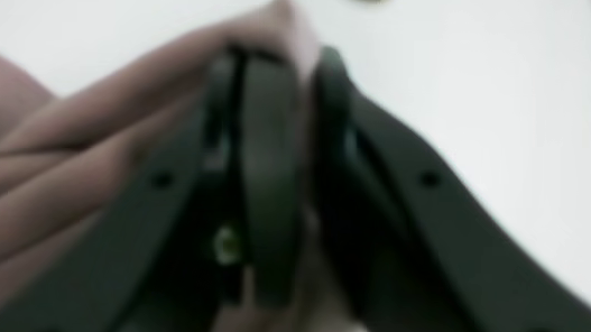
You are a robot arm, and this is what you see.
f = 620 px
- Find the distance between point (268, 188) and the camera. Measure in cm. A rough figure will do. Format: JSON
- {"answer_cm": 9}
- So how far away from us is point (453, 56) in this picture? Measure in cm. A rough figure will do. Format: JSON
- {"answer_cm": 50}
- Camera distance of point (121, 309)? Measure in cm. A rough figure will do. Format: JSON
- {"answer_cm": 6}
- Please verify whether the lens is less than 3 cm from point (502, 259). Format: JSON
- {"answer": false}
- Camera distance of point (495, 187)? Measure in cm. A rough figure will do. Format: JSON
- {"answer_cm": 46}
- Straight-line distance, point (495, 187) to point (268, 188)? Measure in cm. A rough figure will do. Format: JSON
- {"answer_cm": 39}
